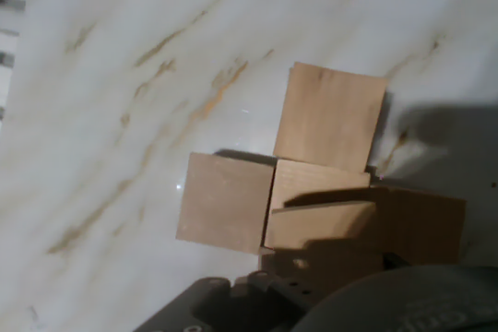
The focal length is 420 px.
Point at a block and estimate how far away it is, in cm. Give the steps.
Pixel: (225, 201)
Endpoints: (217, 245), (232, 159)
Size in the image = sqrt((232 - 217)^2 + (245 - 159)^2) = 87 px
Physical size: about 5.8 cm
Distance from the camera = focal length * physical size / size in the image = 420 * 5.8 / 87 = 28.0 cm
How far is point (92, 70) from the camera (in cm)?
34.8
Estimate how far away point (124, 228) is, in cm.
34.8
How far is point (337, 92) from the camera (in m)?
0.216
